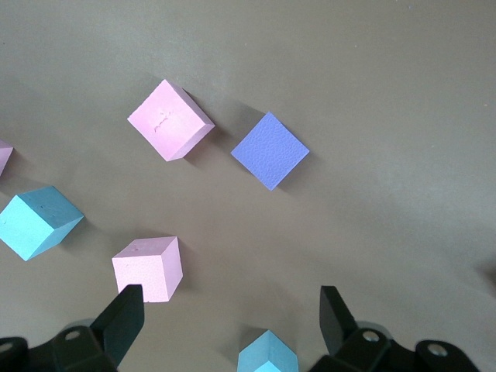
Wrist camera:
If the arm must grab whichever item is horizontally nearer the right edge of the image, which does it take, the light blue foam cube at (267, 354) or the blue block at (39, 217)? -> the light blue foam cube
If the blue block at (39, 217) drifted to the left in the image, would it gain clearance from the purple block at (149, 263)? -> yes
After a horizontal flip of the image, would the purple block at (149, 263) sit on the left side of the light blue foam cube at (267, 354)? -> no
